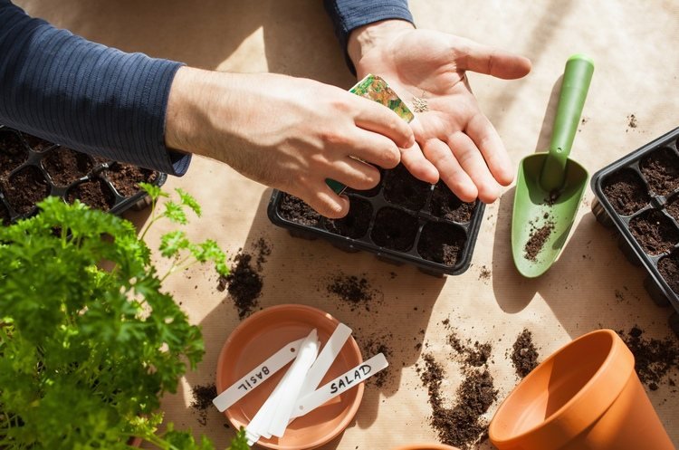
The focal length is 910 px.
### From the image, estimate how long the green garden trowel at (551, 181) really is. Report lengths in millimetres. Just the number.
202

### I'm curious how long the black plastic seedling tray at (393, 224) is. Report lengths in millimetres. Just the number.
178

### I'm about to grab the green garden trowel at (551, 181). How wide is it in millimetres? Just the number.
59

### what depth is the green garden trowel at (551, 181) at
Report lengths in millimetres. Just the number.
805

### Depth to the black plastic seedling tray at (393, 224), please. Report lengths in millimetres. Just the number.
771

